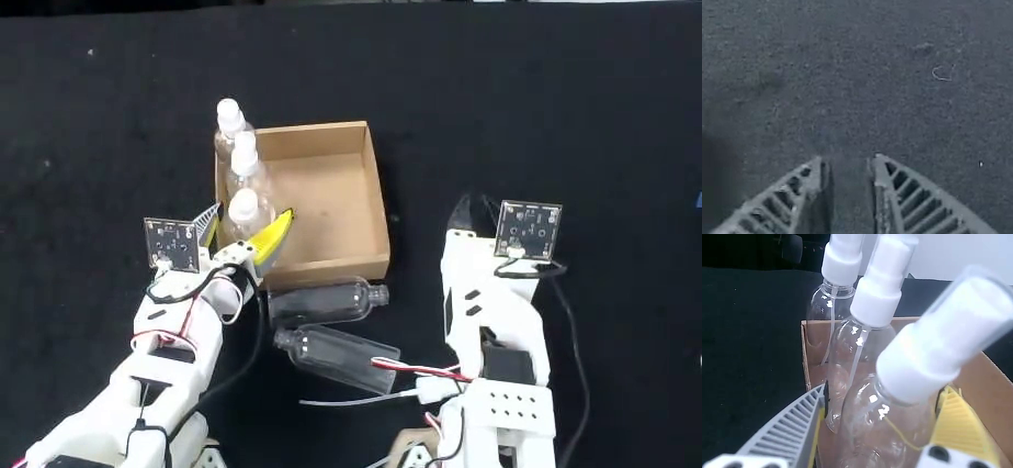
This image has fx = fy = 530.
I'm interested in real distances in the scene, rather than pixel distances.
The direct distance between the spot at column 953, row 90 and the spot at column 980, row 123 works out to 0.9 in.
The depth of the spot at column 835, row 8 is 12.1 in.
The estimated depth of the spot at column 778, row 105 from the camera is 10.3 in.
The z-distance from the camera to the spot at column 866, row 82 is 10.6 in.
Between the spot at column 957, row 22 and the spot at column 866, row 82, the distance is 2.7 in.
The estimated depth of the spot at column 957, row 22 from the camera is 11.6 in.
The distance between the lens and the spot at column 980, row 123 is 9.9 in.
